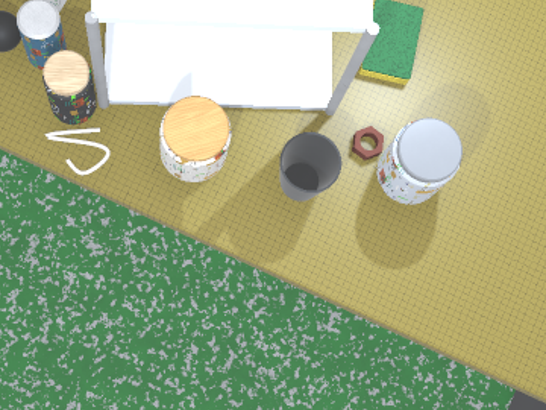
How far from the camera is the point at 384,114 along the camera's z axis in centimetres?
163.7

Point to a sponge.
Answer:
(393, 41)

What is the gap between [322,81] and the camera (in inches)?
63.87

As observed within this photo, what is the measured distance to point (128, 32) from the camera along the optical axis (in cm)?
160.9

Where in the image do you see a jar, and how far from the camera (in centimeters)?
[194, 138], 148.2 centimeters

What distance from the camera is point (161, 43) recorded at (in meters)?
1.611

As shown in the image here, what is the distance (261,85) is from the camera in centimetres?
161.3

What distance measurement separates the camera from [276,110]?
1624 millimetres

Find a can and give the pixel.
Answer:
[40, 31]

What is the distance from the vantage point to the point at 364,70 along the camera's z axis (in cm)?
162.5

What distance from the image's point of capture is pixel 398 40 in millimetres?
1630
